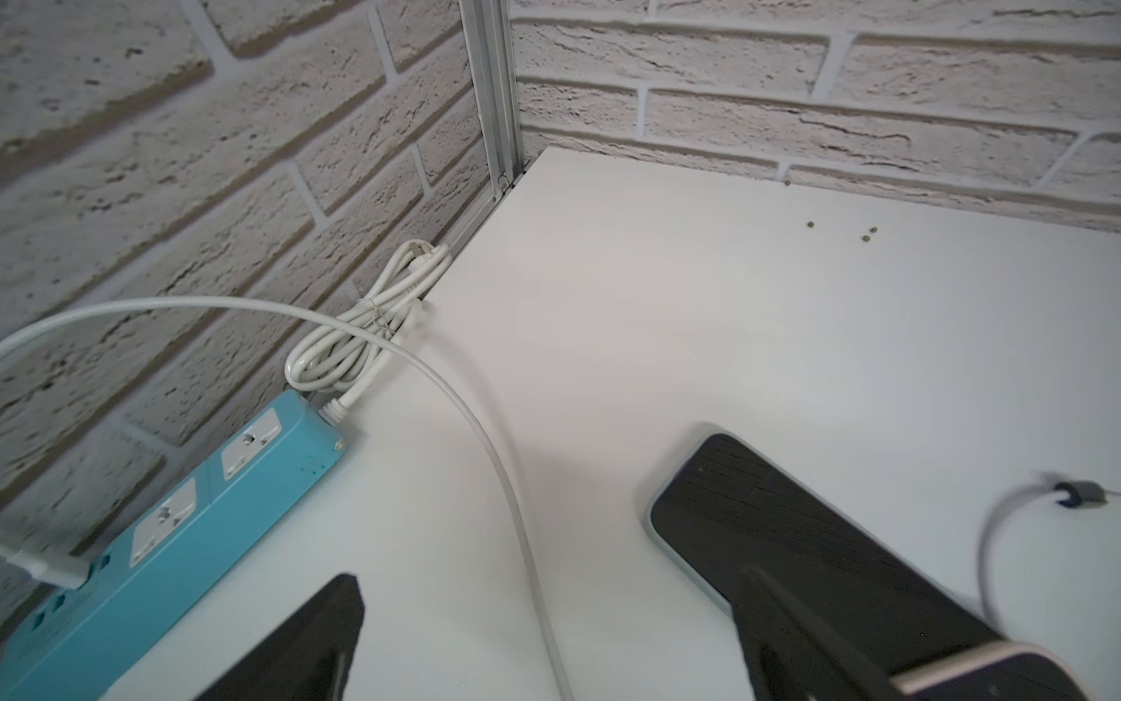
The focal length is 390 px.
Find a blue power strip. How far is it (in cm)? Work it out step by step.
Pixel: (182, 528)
Edge pixels: (131, 526), (201, 597)
Size in pixels = sqrt((201 - 131)^2 + (597 - 526)^2) = 100 px
True size ≈ 5.2 cm
Depth = focal length * true size / size in pixels = 390 * 5.2 / 100 = 20.3 cm
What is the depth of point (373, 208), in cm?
32.3
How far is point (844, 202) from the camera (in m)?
0.36
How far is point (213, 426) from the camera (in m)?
0.26
